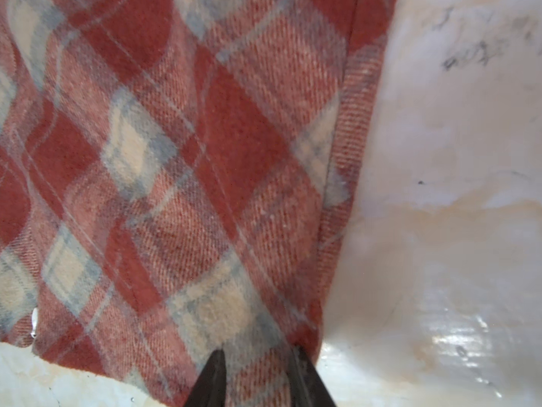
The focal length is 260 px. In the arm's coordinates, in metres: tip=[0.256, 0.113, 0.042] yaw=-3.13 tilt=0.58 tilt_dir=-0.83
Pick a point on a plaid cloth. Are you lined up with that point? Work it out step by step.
Plaid cloth: at (133, 144)
Going straight down, the gripper lands at: (261, 351)
Offset right in the image ≈ -0.070 m
Offset up in the image ≈ 0.082 m
Image right, in the arm's axes = (cos(yaw), sin(yaw)) = (cos(-3.13), sin(-3.13)) = (-1.000, -0.012)
Image up, in the arm's axes = (-sin(yaw), cos(yaw)) = (0.012, -1.000)
Move = offset right × image right + offset up × image up = -0.070 × (-1.000, -0.012) + 0.082 × (0.012, -1.000) = (0.071, -0.081) m
Target = tip + move = (0.256, 0.113) + (0.071, -0.081) = (0.327, 0.032) m
Distance to move = √(0.071² + (-0.081)²) = 0.108 m
Lined up (within 0.02 m)? 0.108 ≥ 0.02, so no
